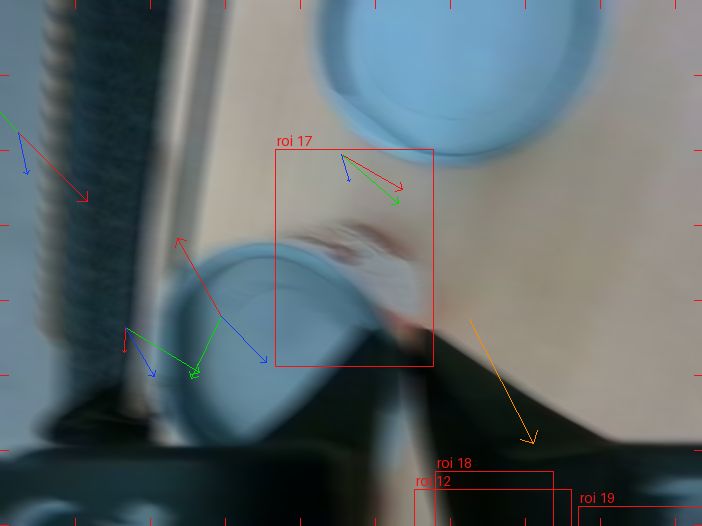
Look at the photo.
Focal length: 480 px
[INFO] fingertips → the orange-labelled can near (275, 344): 3 cm
